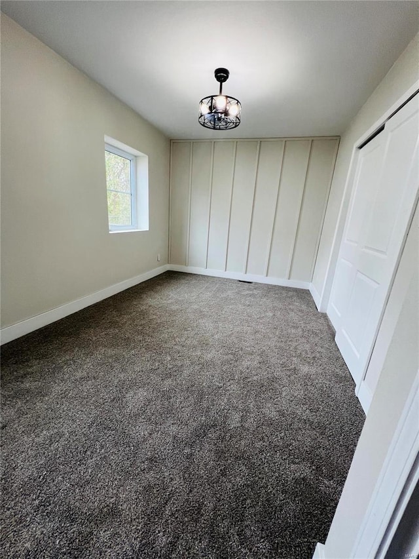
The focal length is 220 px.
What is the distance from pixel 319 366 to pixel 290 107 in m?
2.88

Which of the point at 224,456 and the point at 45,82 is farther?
the point at 45,82

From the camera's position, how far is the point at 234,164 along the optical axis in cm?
387

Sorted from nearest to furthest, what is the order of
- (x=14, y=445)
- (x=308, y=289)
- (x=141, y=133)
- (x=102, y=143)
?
1. (x=14, y=445)
2. (x=102, y=143)
3. (x=141, y=133)
4. (x=308, y=289)

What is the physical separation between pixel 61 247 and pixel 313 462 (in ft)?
8.89

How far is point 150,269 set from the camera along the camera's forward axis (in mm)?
4086

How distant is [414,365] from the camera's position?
0.44m

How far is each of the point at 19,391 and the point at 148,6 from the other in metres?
2.66

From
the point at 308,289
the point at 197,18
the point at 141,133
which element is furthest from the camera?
the point at 308,289

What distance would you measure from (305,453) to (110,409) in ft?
3.78

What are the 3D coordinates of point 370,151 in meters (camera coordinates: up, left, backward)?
(1.22, -1.53, -2.11)

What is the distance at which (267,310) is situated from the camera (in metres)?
2.99

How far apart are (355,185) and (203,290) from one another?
2.39 m

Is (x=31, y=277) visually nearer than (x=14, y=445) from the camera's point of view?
No

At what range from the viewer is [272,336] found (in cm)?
234

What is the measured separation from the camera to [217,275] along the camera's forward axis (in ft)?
14.6

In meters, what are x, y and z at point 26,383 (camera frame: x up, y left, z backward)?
(-0.71, 1.26, -1.53)

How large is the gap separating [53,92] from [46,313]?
207cm

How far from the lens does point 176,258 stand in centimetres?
464

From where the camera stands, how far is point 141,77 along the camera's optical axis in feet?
7.29

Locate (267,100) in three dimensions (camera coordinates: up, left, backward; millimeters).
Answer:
(2019, -654, -2510)

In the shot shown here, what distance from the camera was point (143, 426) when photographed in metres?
1.28

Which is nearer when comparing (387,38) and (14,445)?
(14,445)
